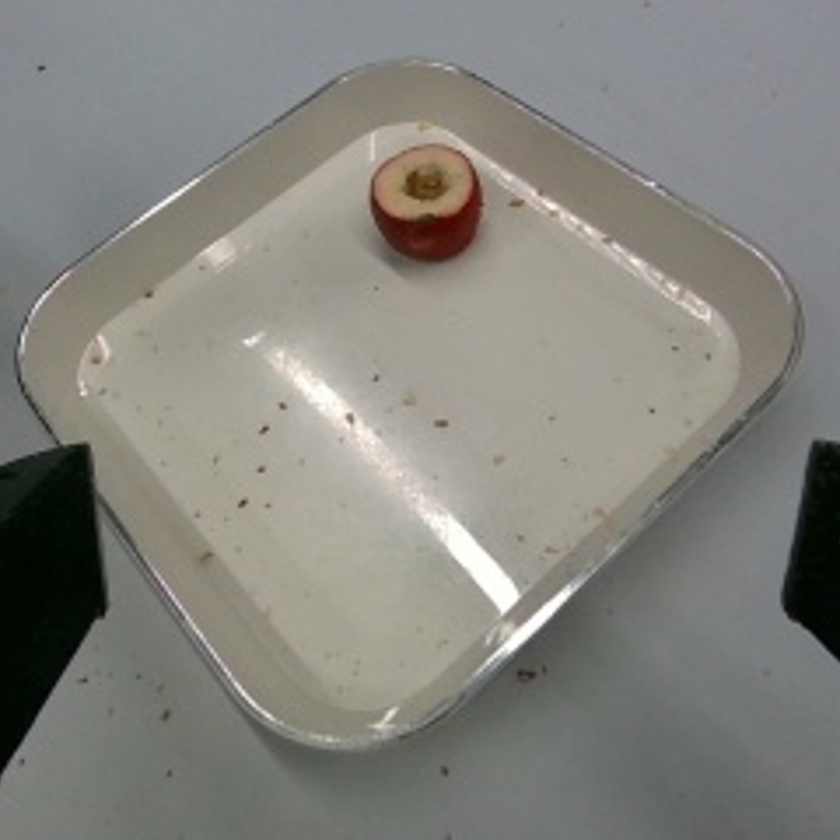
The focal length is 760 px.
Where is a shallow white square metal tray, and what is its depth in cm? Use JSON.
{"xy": [754, 278], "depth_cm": 17.5}
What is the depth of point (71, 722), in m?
0.17
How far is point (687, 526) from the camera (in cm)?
16.6
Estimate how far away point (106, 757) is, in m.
0.16
